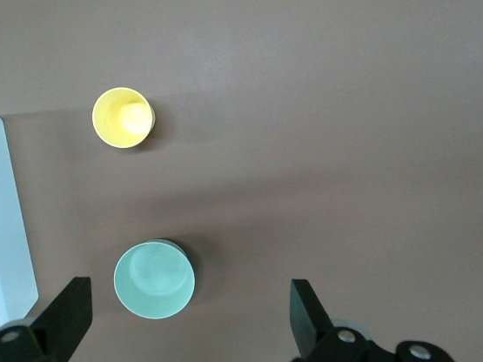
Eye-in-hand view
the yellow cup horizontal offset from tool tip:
left by 0.127 m
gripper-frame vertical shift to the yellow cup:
up by 0.093 m
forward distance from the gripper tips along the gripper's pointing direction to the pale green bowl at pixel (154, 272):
0.366 m
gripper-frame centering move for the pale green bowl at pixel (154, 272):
left by 0.087 m and down by 0.157 m
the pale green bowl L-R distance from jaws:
left by 0.087 m
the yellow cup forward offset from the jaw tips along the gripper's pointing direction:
0.351 m
